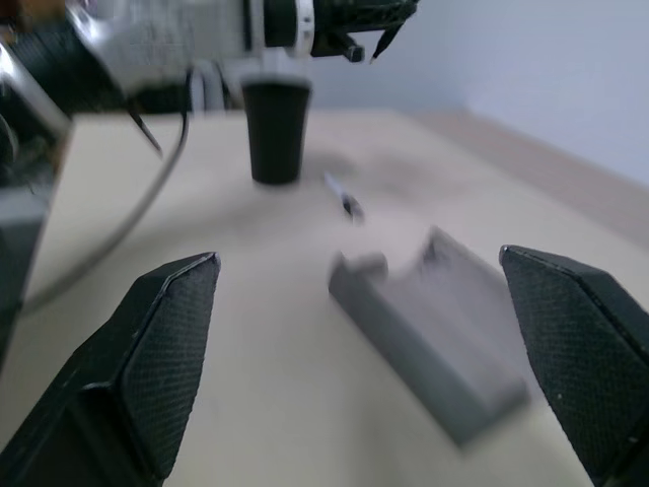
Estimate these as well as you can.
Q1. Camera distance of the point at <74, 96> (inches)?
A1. 10.4

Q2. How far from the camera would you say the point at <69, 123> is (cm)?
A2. 27.6

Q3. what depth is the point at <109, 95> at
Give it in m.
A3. 0.274

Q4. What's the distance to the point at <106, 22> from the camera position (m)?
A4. 0.252

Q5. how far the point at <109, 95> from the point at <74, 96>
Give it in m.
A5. 0.021

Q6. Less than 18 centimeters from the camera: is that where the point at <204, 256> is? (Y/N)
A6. Y

